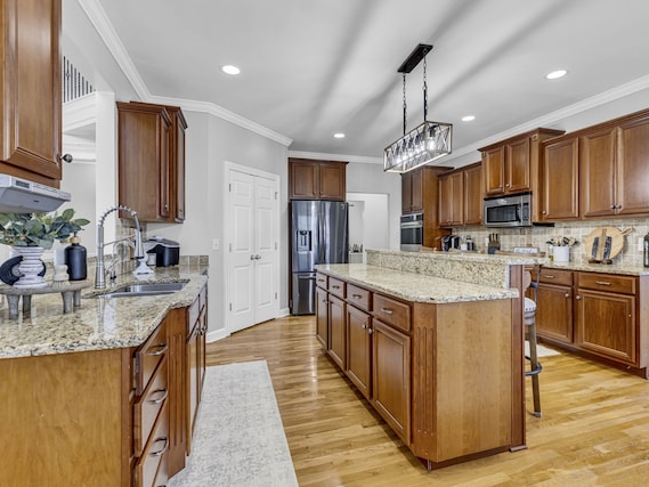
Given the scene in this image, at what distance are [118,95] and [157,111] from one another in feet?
1.05

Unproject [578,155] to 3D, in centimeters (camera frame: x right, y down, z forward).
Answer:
(262, -90, 347)

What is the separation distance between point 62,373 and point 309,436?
1496mm

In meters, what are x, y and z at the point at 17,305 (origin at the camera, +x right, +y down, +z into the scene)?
(-1.11, 0.22, 1.25)

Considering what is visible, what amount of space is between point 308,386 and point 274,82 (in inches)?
109

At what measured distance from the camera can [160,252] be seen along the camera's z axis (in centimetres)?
339

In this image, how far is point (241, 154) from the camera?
14.3 ft

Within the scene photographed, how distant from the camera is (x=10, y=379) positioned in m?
0.93

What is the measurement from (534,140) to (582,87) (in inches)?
27.0

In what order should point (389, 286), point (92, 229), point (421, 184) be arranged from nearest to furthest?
point (389, 286) < point (92, 229) < point (421, 184)

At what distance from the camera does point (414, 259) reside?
2698 millimetres

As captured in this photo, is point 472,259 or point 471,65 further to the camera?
point 471,65

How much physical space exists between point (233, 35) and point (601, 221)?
3942 millimetres

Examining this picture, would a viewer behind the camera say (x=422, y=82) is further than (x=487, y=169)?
No

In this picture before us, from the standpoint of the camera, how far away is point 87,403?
3.20ft

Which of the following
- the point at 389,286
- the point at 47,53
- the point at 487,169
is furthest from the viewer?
the point at 487,169

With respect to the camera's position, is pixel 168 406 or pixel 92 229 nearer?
pixel 168 406

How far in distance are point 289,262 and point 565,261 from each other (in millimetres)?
3555

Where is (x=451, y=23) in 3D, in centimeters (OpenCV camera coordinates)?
(87, -151, 232)

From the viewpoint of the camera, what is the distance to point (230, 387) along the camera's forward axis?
2719mm

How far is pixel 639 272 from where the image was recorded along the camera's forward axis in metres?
2.76

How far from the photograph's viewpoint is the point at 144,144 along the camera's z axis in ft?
9.58

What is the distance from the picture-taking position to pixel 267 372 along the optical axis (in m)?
3.01
